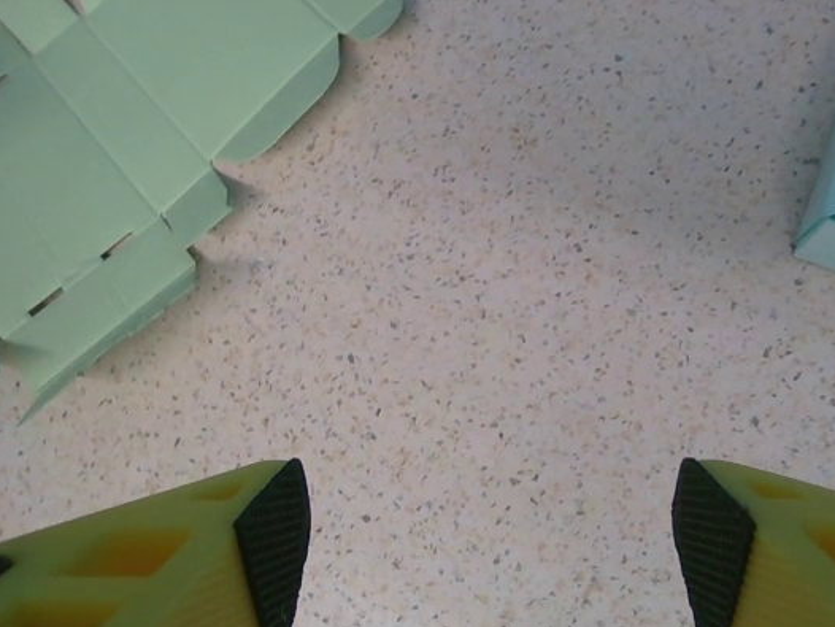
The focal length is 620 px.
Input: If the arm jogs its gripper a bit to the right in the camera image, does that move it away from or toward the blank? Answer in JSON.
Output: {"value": "away from"}
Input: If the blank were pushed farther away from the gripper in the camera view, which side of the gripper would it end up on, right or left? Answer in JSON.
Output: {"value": "left"}
